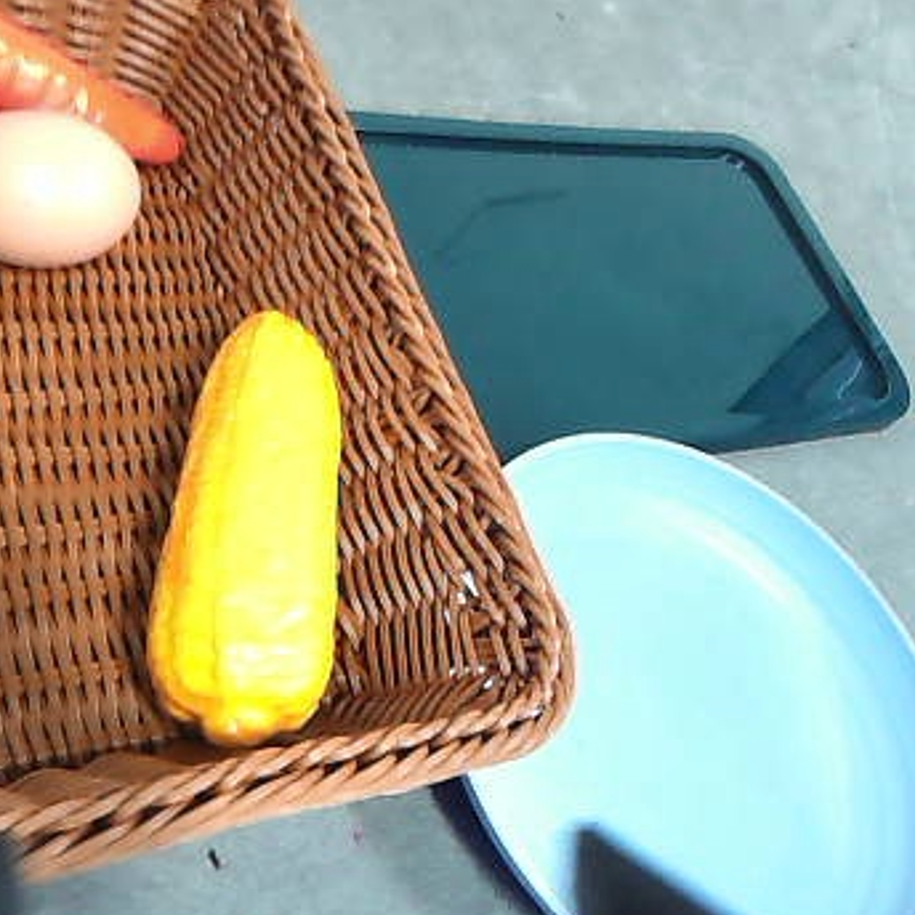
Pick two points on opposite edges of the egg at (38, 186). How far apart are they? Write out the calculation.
True span ≈ 4.4 cm
Edge pixels: (38, 113), (38, 267)
Apparent span = 267 - 113 = 154 px
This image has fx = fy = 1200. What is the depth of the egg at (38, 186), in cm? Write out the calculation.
Distance from the camera = focal length * true span / apparent span = 1200 * 4.4 / 154 = 34.3 cm
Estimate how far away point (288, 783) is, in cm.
27.2
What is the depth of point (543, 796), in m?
0.369
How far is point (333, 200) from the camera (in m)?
0.381
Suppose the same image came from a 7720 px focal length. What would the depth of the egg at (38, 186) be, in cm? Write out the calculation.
Distance from the camera = focal length * true span / apparent span = 7720 * 4.4 / 154 = 220.6 cm
